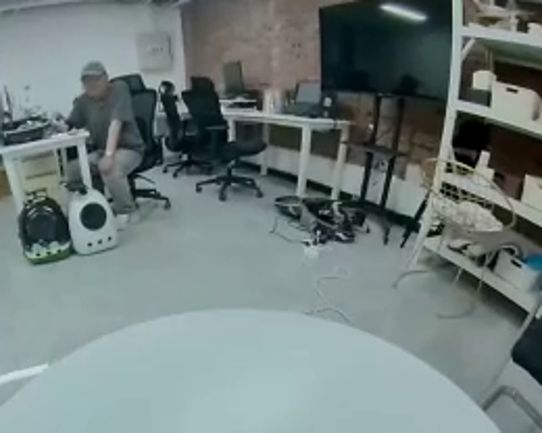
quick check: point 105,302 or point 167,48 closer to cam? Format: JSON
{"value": "point 105,302"}
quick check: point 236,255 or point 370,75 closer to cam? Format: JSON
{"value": "point 236,255"}
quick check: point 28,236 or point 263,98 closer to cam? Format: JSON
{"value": "point 28,236"}
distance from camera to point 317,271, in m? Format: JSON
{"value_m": 1.8}
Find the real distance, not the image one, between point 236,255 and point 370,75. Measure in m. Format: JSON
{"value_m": 1.6}
